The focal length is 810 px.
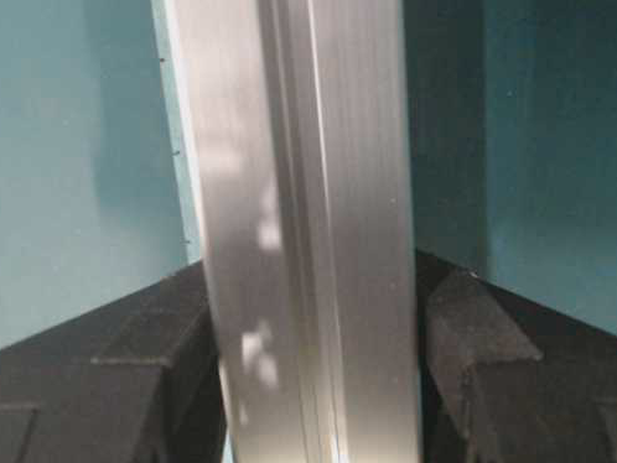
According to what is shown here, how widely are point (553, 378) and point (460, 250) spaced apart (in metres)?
0.08

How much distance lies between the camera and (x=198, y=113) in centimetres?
11.2

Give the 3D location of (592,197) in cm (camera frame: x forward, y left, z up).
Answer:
(16.1, -5.7, 0.7)

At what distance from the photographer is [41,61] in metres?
0.15

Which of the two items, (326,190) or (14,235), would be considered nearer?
(326,190)

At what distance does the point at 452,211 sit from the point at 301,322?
0.05m

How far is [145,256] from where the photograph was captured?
0.546 feet

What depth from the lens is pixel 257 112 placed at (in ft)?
0.37

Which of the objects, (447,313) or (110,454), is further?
(447,313)

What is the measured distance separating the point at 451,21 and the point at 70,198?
0.268 feet

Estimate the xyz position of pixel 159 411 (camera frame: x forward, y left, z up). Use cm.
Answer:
(9.2, 1.7, -2.0)

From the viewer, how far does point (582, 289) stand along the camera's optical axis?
169mm

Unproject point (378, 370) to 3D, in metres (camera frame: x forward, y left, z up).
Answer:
(0.125, -0.011, -0.022)

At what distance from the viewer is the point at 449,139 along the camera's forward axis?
0.512 feet

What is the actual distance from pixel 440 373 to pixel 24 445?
0.06 meters

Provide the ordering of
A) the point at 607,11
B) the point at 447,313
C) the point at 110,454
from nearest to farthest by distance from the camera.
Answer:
the point at 110,454 → the point at 447,313 → the point at 607,11

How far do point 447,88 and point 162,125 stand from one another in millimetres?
55

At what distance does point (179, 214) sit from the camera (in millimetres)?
162

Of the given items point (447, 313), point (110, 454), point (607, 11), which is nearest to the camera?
point (110, 454)

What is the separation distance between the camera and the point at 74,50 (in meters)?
0.15

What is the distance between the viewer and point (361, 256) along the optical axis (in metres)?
0.12

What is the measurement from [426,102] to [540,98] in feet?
0.07
